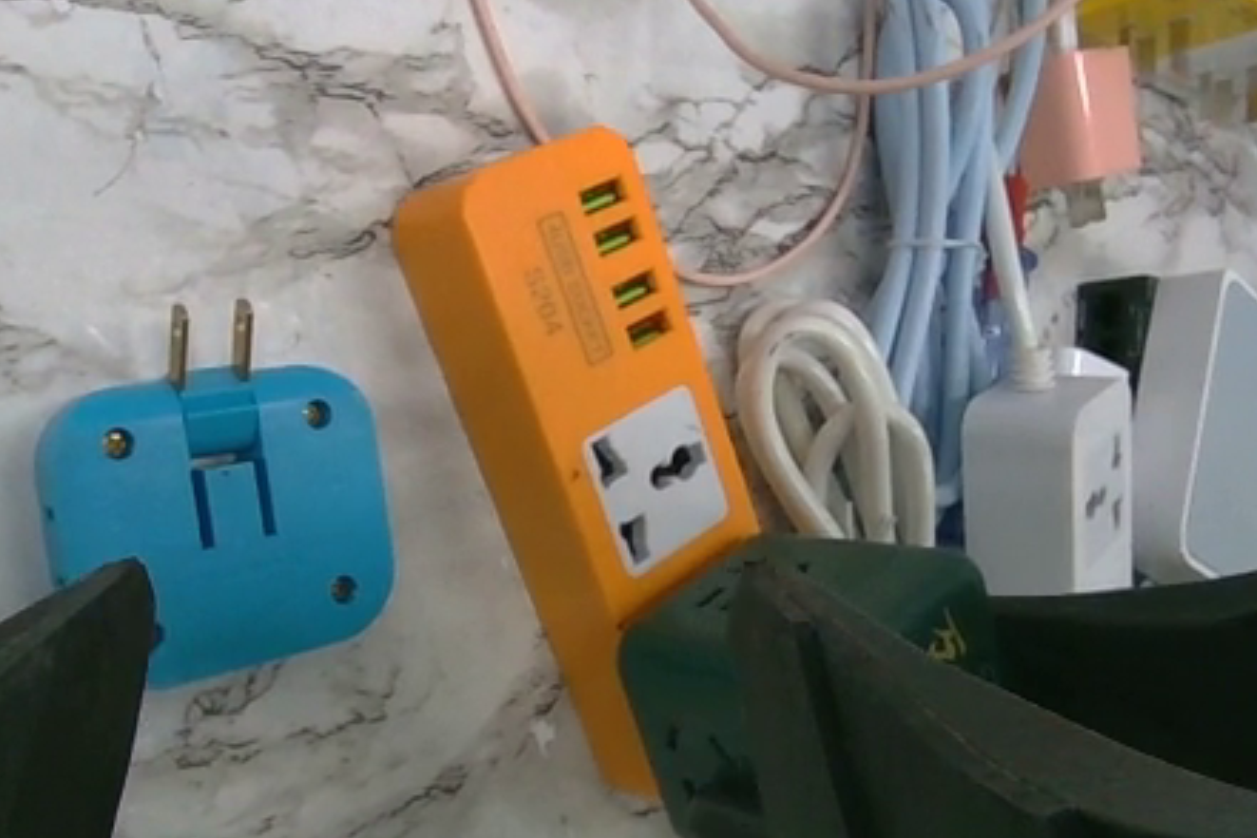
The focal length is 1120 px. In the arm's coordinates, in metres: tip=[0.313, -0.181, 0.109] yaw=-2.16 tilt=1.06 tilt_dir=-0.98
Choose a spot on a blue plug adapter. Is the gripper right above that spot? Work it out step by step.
Blue plug adapter: pixel (226, 477)
Where the gripper would land: (233, 570)
Gap right in the picture ≈ -0.001 m
Gap up in the picture ≈ 0.018 m
Picture right, in the arm's axes = (cos(yaw), sin(yaw)) = (cos(-2.16), sin(-2.16)) = (-0.556, -0.831)
Picture up, in the arm's axes = (-sin(yaw), cos(yaw)) = (0.831, -0.556)
Move = gap right × picture right + gap up × picture up = -0.001 × (-0.556, -0.831) + 0.018 × (0.831, -0.556) = (0.016, -0.009) m
New position = tip + move = (0.313, -0.181) + (0.016, -0.009) = (0.329, -0.190) m
Length of the move = √(0.016² + (-0.009)²) = 0.018 m
Lined up (within 0.02 m)? 0.018 < 0.02, so yes
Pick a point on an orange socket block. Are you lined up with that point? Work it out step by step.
Orange socket block: pixel (537, 266)
Where the gripper would land: (233, 570)
Gap right in the picture ≈ 0.059 m
Gap up in the picture ≈ 0.063 m
Picture right, in the arm's axes = (cos(yaw), sin(yaw)) = (cos(-2.16), sin(-2.16)) = (-0.556, -0.831)
Picture up, in the arm's axes = (-sin(yaw), cos(yaw)) = (0.831, -0.556)
Move = gap right × picture right + gap up × picture up = 0.059 × (-0.556, -0.831) + 0.063 × (0.831, -0.556) = (0.020, -0.084) m
New position = tip + move = (0.313, -0.181) + (0.020, -0.084) = (0.333, -0.265) m
Length of the move = √(0.020² + (-0.084)²) = 0.086 m
Lined up (within 0.02 m)? 0.086 ≥ 0.02, so no
